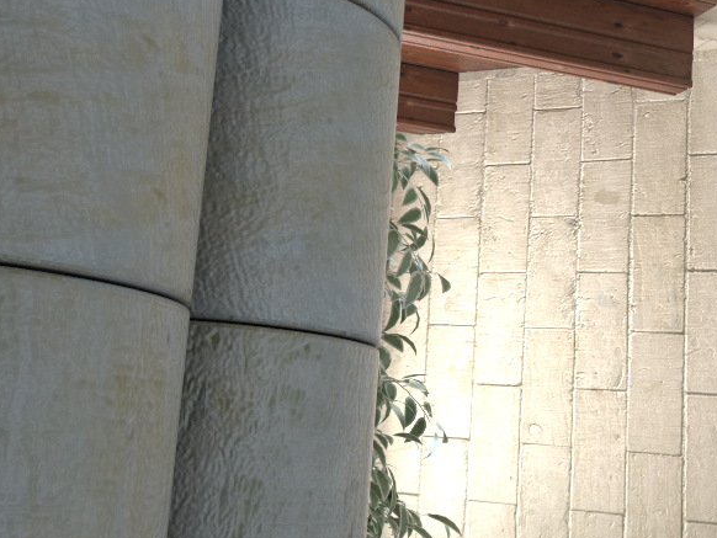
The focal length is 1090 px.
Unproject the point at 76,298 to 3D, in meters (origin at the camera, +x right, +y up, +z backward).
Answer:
(-0.13, -0.01, -0.51)

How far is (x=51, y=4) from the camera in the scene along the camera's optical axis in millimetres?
515

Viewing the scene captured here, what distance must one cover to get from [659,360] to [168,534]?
5680mm

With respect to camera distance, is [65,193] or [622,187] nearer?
[65,193]

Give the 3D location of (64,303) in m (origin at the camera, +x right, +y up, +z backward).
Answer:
(-0.13, -0.02, -0.51)

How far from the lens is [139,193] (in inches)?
21.5

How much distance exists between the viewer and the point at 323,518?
0.71 m

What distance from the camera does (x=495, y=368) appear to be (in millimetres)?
6477

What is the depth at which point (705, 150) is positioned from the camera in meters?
6.12

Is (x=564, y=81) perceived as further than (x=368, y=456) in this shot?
Yes

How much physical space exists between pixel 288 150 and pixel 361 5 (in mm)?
130

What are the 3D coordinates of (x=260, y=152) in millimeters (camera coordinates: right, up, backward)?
(-63, 75, -702)

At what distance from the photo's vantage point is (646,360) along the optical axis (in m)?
6.07

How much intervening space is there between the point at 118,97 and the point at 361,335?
276 mm

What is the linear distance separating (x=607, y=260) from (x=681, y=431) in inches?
41.5

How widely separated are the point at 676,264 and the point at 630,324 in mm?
430

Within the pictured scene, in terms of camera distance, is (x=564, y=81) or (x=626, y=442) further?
(x=564, y=81)

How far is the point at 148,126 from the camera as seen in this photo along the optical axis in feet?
1.81

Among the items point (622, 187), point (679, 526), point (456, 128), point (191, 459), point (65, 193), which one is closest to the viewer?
point (65, 193)

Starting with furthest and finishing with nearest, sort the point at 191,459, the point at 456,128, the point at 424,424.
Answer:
the point at 456,128, the point at 424,424, the point at 191,459

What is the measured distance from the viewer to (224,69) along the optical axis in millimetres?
705

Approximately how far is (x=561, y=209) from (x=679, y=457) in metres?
1.58

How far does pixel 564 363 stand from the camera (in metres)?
6.29
